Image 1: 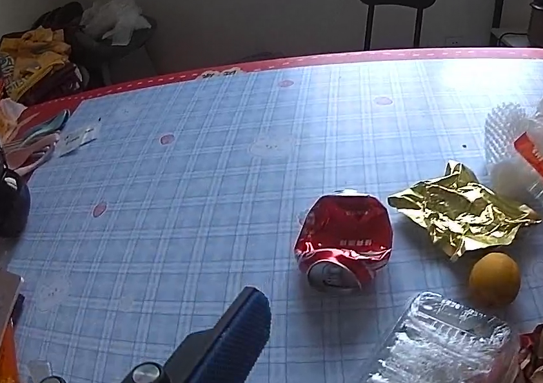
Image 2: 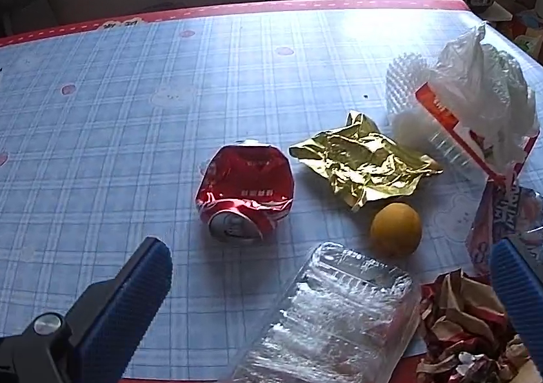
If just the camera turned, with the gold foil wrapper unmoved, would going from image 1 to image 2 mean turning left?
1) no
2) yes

1

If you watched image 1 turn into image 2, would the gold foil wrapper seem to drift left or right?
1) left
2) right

1

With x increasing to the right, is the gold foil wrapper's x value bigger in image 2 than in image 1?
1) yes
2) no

2

